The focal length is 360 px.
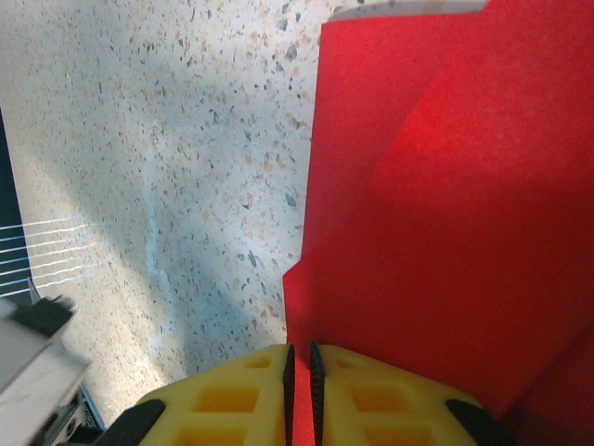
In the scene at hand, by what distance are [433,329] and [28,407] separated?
7.4 cm

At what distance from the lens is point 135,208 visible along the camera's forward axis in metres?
0.18

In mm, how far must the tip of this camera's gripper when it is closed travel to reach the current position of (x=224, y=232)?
50

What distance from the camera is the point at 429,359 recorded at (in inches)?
2.71

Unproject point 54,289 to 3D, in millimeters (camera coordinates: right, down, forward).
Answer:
(-280, 72, 413)

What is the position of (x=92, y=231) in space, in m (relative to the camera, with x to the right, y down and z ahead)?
(-0.138, 0.003, 0.242)

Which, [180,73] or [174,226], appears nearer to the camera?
[180,73]

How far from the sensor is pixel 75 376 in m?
0.07

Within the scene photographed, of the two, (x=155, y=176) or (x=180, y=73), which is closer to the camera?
(x=180, y=73)

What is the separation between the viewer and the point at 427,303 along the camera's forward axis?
67mm

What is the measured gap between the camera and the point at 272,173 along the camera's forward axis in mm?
98

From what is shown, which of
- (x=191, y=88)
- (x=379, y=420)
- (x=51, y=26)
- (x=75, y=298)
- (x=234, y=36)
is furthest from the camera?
(x=75, y=298)

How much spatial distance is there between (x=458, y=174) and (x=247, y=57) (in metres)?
0.07

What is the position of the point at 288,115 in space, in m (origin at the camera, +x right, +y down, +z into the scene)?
(-0.003, -0.027, 0.089)

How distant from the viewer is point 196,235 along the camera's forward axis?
13.5 cm

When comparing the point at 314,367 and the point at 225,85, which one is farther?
the point at 225,85

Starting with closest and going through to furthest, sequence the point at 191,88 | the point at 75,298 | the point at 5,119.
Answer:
the point at 191,88 → the point at 75,298 → the point at 5,119

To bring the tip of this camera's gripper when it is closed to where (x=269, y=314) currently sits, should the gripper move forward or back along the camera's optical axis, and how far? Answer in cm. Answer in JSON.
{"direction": "forward", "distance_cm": 1.7}

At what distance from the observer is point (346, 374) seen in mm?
71

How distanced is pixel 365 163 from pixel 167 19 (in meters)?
0.10

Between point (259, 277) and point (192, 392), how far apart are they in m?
0.05

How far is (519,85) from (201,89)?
9.3 centimetres

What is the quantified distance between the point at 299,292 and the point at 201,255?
0.06m

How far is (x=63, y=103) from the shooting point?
0.24 m

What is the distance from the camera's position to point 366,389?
6.9 centimetres

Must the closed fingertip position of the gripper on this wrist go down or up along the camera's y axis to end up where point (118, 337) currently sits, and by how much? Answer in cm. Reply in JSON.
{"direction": "down", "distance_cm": 4.0}

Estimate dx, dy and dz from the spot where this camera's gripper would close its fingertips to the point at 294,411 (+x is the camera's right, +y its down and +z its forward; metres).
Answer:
(-0.002, 0.017, 0.009)
